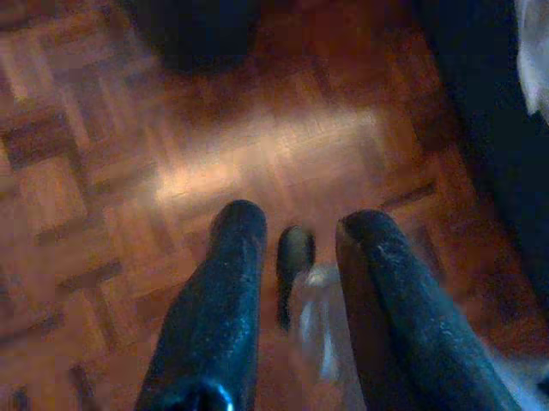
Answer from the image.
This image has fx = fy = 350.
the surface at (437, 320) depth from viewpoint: 5.9 centimetres
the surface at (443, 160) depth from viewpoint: 69.9 centimetres
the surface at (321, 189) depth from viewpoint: 67.6 centimetres
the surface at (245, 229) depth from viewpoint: 8.4 centimetres
